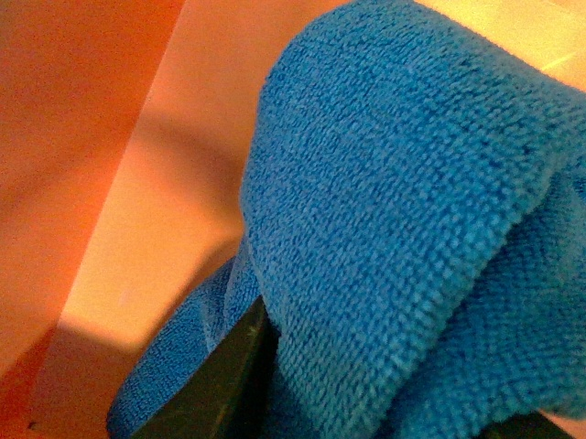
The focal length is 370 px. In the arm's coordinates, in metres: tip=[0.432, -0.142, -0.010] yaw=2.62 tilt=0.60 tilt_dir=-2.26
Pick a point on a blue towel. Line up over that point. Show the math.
Blue towel: at (394, 209)
Going straight down, the gripper lands at: (321, 305)
Error right in the image ≈ 0.004 m
Error up in the image ≈ 0.023 m
Image right, in the arm's axes = (cos(yaw), sin(yaw)) = (cos(2.62), sin(2.62)) = (-0.867, 0.498)
Image up, in the arm's axes = (-sin(yaw), cos(yaw)) = (-0.498, -0.867)
Move = error right × image right + error up × image up = 0.004 × (-0.867, 0.498) + 0.023 × (-0.498, -0.867) = (-0.015, -0.018) m
New position = tip + move = (0.432, -0.142) + (-0.015, -0.018) = (0.417, -0.160) m
Distance to move = √((-0.015)² + (-0.018)²) = 0.023 m
Lined up before moving (within 0.02 m)? 0.023 ≥ 0.02, so no
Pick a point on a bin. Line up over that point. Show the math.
Bin: at (111, 182)
Going straight down, the gripper lands at: (321, 305)
Error right in the image ≈ -0.089 m
Error up in the image ≈ 0.046 m
Image right, in the arm's axes = (cos(yaw), sin(yaw)) = (cos(2.62), sin(2.62)) = (-0.867, 0.498)
Image up, in the arm's axes = (-sin(yaw), cos(yaw)) = (-0.498, -0.867)
Move = error right × image right + error up × image up = -0.089 × (-0.867, 0.498) + 0.046 × (-0.498, -0.867) = (0.054, -0.084) m
New position = tip + move = (0.432, -0.142) + (0.054, -0.084) = (0.486, -0.226) m
Distance to move = √(0.054² + (-0.084)²) = 0.100 m
Lined up before moving (within 0.02 m)? 0.100 ≥ 0.02, so no
